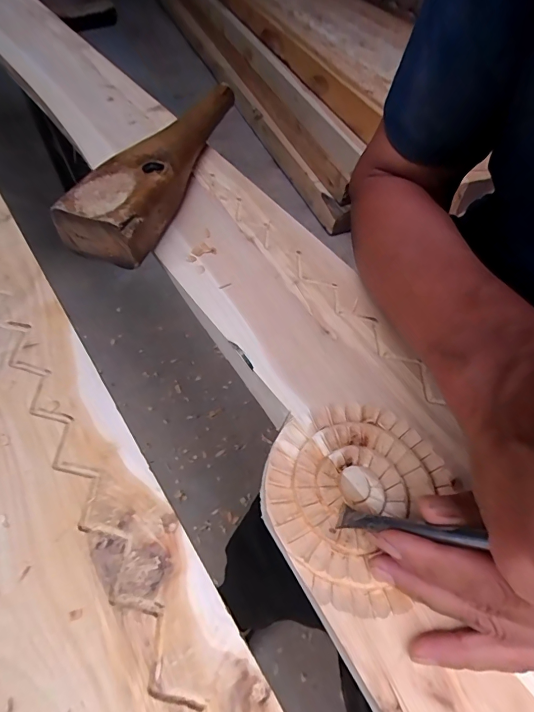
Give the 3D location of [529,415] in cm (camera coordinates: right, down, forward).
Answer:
(10.4, 2.4, 15.4)

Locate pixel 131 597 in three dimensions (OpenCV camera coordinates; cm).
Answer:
(-7.0, 12.5, 20.1)

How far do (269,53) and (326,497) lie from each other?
183.5 centimetres

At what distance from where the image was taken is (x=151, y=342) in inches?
39.53

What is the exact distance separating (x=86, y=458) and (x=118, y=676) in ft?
0.365

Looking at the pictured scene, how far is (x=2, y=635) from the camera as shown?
0.189m

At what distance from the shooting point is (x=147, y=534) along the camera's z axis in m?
0.217

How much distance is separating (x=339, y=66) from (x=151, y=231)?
1.311 metres

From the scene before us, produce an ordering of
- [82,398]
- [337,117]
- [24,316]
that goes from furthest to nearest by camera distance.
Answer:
1. [337,117]
2. [24,316]
3. [82,398]

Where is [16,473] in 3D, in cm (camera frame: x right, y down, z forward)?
(-14.8, 6.9, 23.0)

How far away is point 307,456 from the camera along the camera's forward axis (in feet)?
0.825

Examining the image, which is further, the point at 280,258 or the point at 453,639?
the point at 280,258

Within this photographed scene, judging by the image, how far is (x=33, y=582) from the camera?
0.201m

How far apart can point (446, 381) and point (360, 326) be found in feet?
0.383

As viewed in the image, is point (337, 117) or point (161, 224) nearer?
point (161, 224)

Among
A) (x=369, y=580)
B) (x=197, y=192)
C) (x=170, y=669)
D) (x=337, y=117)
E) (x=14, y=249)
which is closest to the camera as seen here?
(x=170, y=669)

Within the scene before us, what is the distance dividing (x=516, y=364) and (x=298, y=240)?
0.222 meters

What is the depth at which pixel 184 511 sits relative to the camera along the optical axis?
2.586ft

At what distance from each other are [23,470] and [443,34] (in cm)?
36.7

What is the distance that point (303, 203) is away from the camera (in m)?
1.423

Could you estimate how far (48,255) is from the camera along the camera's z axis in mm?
1204

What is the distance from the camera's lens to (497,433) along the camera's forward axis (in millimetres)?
162

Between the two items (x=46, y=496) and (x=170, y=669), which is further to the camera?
(x=46, y=496)
